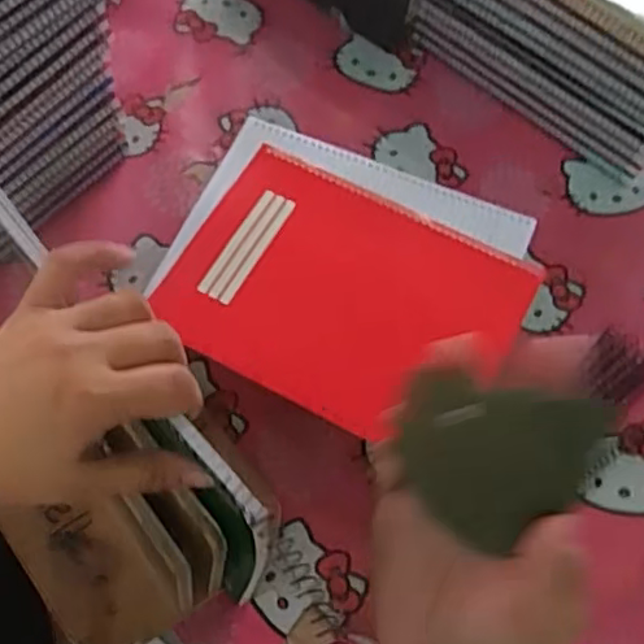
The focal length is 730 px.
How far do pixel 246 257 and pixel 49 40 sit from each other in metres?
0.199

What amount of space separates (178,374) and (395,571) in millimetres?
137

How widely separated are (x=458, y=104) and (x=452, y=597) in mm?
540

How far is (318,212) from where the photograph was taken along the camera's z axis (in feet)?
1.997

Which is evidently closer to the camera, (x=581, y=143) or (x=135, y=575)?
(x=135, y=575)

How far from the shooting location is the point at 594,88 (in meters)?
0.687

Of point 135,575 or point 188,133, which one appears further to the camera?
point 188,133

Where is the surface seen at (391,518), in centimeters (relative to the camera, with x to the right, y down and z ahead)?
(3.2, 9.5, 34.1)

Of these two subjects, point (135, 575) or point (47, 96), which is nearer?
point (135, 575)

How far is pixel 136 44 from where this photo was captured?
2.393 ft

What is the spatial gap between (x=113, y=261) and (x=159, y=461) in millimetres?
102

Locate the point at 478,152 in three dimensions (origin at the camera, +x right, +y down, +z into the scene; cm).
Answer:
(13.1, -13.9, 71.6)

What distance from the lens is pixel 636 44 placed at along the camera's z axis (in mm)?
645

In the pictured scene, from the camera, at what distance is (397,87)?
749 mm

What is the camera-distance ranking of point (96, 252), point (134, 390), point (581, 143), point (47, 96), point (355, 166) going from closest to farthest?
point (134, 390)
point (96, 252)
point (47, 96)
point (355, 166)
point (581, 143)

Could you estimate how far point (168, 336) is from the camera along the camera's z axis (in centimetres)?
32.2

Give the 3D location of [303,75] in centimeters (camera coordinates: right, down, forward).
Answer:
(-2.5, -21.6, 73.9)

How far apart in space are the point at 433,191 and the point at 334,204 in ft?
0.264

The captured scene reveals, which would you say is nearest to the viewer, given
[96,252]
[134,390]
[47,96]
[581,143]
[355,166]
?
[134,390]

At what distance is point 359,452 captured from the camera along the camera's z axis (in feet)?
1.769

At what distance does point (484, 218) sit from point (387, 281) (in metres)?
0.101

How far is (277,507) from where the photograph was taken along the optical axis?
1.667ft

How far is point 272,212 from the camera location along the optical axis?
1.971ft
